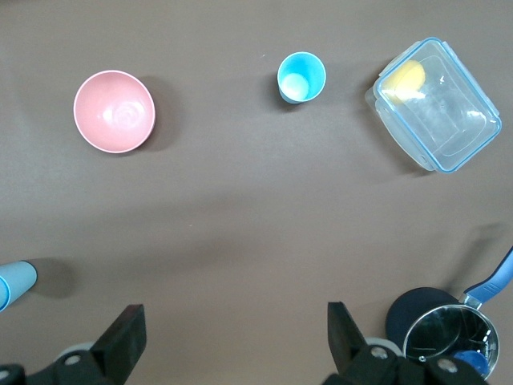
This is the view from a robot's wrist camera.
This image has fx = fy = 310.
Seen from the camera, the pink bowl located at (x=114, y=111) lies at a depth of 55.1 cm.
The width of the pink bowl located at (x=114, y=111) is 13.3 cm.
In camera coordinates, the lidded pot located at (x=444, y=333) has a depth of 58.2 cm.
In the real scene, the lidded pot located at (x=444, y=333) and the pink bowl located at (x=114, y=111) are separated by 73.7 cm, point to point.
